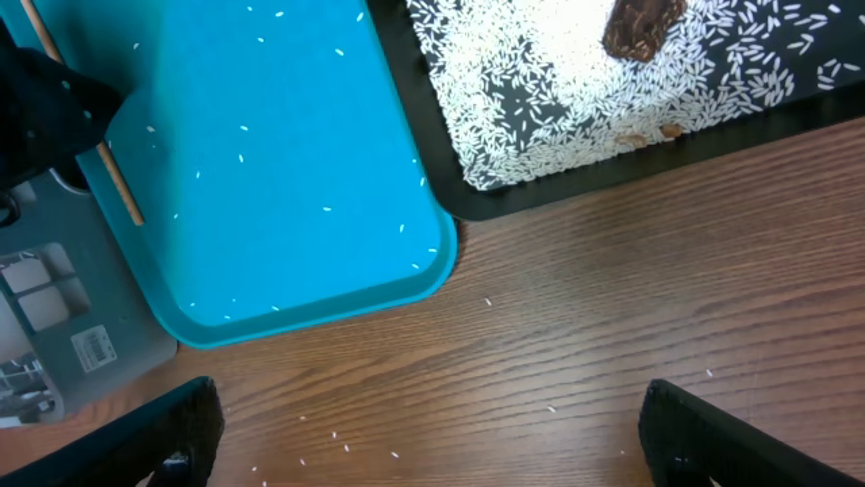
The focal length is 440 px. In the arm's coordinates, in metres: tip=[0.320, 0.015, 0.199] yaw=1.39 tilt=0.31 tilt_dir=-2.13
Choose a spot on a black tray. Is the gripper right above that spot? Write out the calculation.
Black tray: pixel (514, 204)
Spot straight below the gripper: (519, 206)
Gap right in the picture ≈ -0.003 m
Gap up in the picture ≈ 0.000 m
Picture right, in the arm's axes = (cos(yaw), sin(yaw)) = (cos(1.39), sin(1.39)) = (0.180, 0.984)
Picture up, in the arm's axes = (-sin(yaw), cos(yaw)) = (-0.984, 0.180)
Move = gap right × picture right + gap up × picture up = -0.003 × (0.180, 0.984) + 0.000 × (-0.984, 0.180) = (-0.001, -0.003) m
Target = tip + move = (0.320, 0.015) + (-0.001, -0.003) = (0.319, 0.012) m
Distance to move = √((-0.001)² + (-0.003)²) = 0.003 m
Lined up (within 0.02 m)? 0.003 < 0.02, so yes
